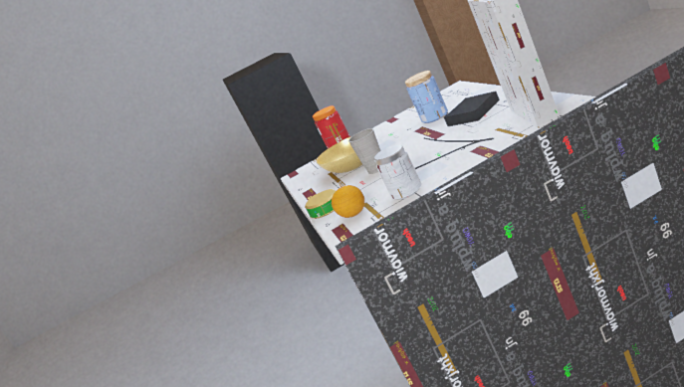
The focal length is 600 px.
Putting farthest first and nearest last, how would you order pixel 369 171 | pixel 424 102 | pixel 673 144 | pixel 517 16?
pixel 424 102 → pixel 369 171 → pixel 517 16 → pixel 673 144

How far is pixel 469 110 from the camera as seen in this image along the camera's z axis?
1.530 m

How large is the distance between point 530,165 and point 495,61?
1.875ft

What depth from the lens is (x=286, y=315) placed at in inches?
115.15

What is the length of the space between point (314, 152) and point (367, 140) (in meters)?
1.481

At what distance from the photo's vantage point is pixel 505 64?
51.83 inches

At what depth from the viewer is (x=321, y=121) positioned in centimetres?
173.5

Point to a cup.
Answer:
(366, 148)

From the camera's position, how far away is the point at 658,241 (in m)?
0.988

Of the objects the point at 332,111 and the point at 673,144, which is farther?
the point at 332,111

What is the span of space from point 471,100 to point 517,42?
1.233 ft

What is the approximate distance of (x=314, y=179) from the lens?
172.4 cm

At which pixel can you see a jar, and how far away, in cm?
(331, 126), 173.6 cm

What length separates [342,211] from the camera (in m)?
1.300

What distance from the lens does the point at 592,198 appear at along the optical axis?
0.937 m

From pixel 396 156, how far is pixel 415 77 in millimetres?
513

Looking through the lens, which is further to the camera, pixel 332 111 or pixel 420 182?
pixel 332 111

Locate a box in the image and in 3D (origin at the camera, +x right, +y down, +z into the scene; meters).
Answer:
(471, 108), at (0.334, -0.218, 1.537)

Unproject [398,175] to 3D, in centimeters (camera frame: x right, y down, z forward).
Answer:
(12.0, -3.8, 126.1)

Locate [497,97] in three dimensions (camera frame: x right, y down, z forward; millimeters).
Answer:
(414, -255, 1584)
